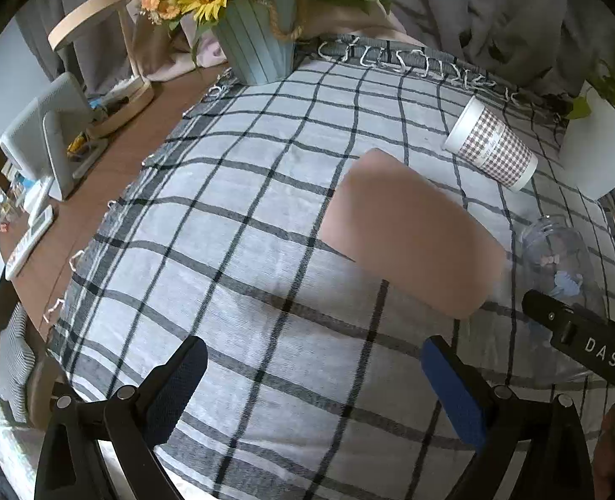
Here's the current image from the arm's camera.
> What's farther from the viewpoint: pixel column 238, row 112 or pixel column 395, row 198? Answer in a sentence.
Pixel column 238, row 112 is further.
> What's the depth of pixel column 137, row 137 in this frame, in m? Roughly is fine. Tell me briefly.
About 0.33 m from the camera.
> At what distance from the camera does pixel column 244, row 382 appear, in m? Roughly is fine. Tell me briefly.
Estimated at 0.15 m.
